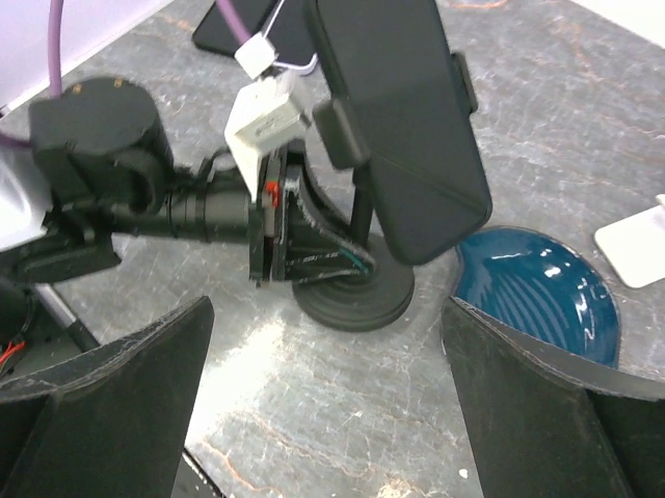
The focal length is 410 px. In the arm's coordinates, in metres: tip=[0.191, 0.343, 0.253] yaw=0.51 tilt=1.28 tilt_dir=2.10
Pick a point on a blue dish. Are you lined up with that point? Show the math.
Blue dish: at (521, 275)
Going straight down, the gripper lands at: (338, 378)
Offset right in the image ≈ 0.174 m
Offset up in the image ≈ 0.090 m
Image right, in the arm's axes = (cos(yaw), sin(yaw)) = (cos(0.51), sin(0.51)) = (0.873, 0.488)
Image up, in the arm's axes = (-sin(yaw), cos(yaw)) = (-0.488, 0.873)
Move = offset right × image right + offset up × image up = 0.174 × (0.873, 0.488) + 0.090 × (-0.488, 0.873) = (0.108, 0.163) m
Target = tip + move = (0.191, 0.343) + (0.108, 0.163) = (0.299, 0.506) m
Distance to move = √(0.108² + 0.163²) = 0.196 m
Lined up (within 0.02 m)? 0.196 ≥ 0.02, so no
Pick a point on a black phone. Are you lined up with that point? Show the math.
Black phone: at (381, 49)
Going straight down, the gripper lands at: (338, 378)
Offset right in the image ≈ 0.027 m
Offset up in the image ≈ 0.125 m
Image right, in the arm's axes = (cos(yaw), sin(yaw)) = (cos(0.51), sin(0.51)) = (0.873, 0.488)
Image up, in the arm's axes = (-sin(yaw), cos(yaw)) = (-0.488, 0.873)
Move = offset right × image right + offset up × image up = 0.027 × (0.873, 0.488) + 0.125 × (-0.488, 0.873) = (-0.037, 0.122) m
Target = tip + move = (0.191, 0.343) + (-0.037, 0.122) = (0.154, 0.465) m
Distance to move = √((-0.037)² + 0.122²) = 0.127 m
Lined up (within 0.02 m)? 0.127 ≥ 0.02, so no
